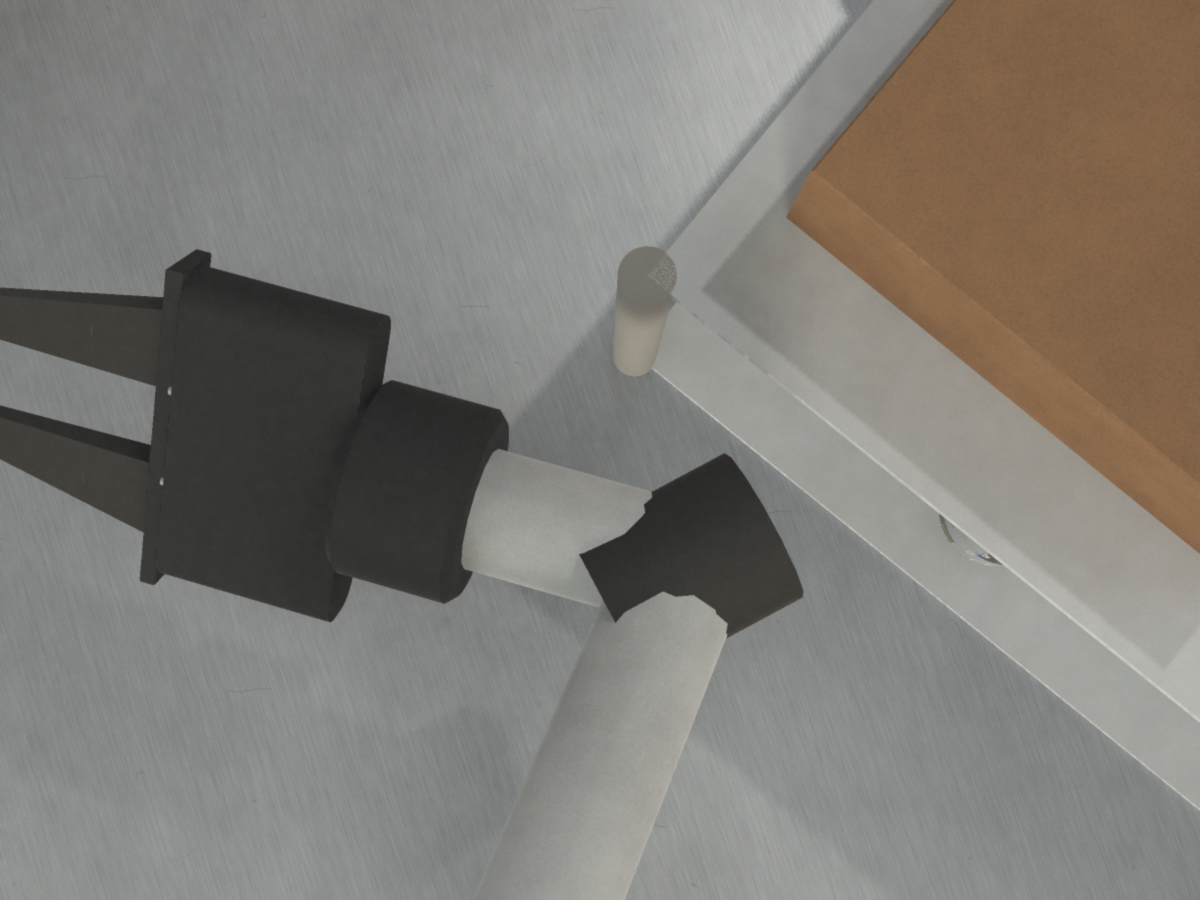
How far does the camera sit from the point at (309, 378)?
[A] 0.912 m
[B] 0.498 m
[B]
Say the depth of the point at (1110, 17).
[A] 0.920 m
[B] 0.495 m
[B]
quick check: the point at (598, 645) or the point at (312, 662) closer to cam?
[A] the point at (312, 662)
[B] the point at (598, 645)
[B]
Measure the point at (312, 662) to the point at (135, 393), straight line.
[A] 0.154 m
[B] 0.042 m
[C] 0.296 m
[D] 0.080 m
[A]
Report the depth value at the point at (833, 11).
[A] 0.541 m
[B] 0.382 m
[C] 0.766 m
[C]
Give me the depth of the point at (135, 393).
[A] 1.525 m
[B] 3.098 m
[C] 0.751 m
[C]
